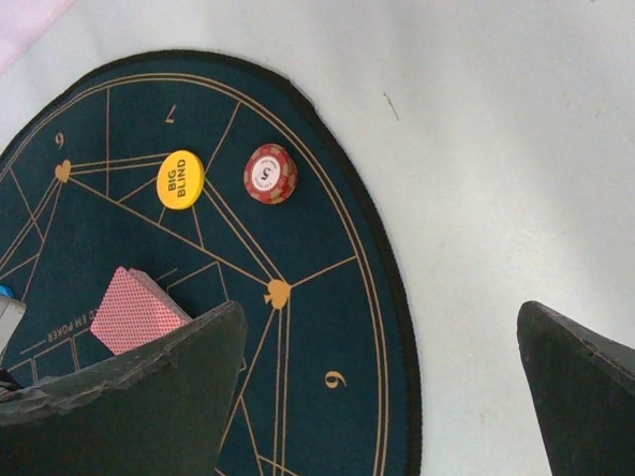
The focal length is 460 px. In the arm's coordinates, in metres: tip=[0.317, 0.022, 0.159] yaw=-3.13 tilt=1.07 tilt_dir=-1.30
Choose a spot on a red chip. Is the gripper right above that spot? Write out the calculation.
Red chip: pixel (271, 174)
Spot straight below the gripper: (485, 315)
Gap right in the picture ~ -0.149 m
Gap up in the picture ~ 0.104 m
Picture right, in the arm's axes = (cos(yaw), sin(yaw)) = (cos(-3.13), sin(-3.13)) = (-1.000, -0.012)
Picture up, in the arm's axes = (-sin(yaw), cos(yaw)) = (0.012, -1.000)
Move = gap right * picture right + gap up * picture up = -0.149 * (-1.000, -0.012) + 0.104 * (0.012, -1.000) = (0.150, -0.102) m
Goal = tip + move = (0.317, 0.022) + (0.150, -0.102) = (0.467, -0.080) m
Length of the move = sqrt(0.150**2 + (-0.102)**2) = 0.181 m
Lined up (within 0.02 m)? 0.181 >= 0.02, so no
